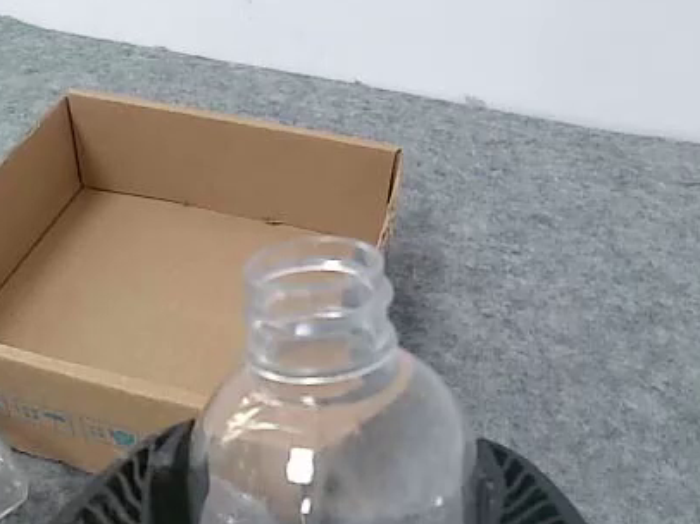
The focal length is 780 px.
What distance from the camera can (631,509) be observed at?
0.320 metres

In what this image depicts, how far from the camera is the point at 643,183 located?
48.4 centimetres

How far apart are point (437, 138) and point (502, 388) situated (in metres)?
0.202

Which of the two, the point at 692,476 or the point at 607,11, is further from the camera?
the point at 607,11

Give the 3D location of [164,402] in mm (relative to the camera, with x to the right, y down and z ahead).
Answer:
(-61, 46, 253)

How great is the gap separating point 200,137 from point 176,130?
0.042 feet

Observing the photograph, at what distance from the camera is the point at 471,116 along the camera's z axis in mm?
529

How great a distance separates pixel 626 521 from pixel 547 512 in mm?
238

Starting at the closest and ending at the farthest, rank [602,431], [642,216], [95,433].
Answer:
[95,433]
[602,431]
[642,216]

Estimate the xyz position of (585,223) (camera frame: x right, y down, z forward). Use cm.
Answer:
(13.5, -2.2, 45.4)

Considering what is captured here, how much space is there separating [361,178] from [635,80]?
0.814 feet

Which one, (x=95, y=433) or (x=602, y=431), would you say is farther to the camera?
(x=602, y=431)

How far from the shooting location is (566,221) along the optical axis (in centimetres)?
45.4

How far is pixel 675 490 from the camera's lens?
330 millimetres

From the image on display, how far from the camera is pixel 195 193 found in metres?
0.422

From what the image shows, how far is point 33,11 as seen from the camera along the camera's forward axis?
0.606 m

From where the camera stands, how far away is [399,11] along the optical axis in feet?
1.781

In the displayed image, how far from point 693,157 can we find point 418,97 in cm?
18.2

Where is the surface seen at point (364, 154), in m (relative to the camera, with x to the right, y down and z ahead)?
(0.007, -0.052, 0.381)

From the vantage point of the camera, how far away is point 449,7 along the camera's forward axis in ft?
1.750

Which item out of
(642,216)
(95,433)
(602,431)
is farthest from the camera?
(642,216)
